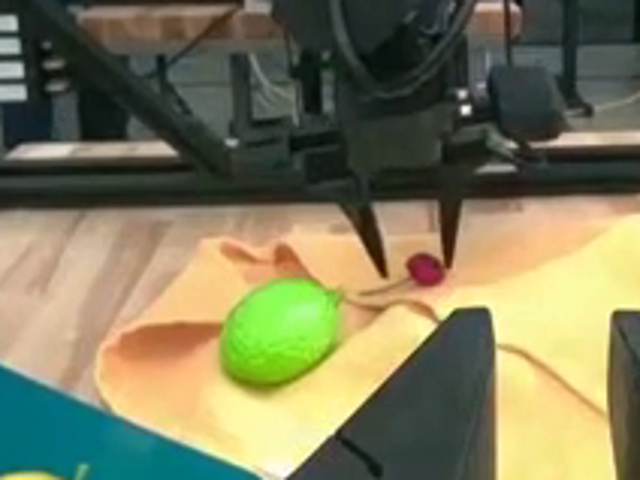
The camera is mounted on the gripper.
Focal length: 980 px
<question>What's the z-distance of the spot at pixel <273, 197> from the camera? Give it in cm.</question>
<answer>77.6 cm</answer>
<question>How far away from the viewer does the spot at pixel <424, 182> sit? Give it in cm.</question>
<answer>57.0 cm</answer>
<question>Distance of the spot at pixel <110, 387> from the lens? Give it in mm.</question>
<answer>496 mm</answer>
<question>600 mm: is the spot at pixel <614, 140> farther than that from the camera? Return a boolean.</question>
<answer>True</answer>
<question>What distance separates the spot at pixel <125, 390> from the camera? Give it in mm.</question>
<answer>494 mm</answer>
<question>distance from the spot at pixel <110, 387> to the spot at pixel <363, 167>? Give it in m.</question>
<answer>0.164 m</answer>
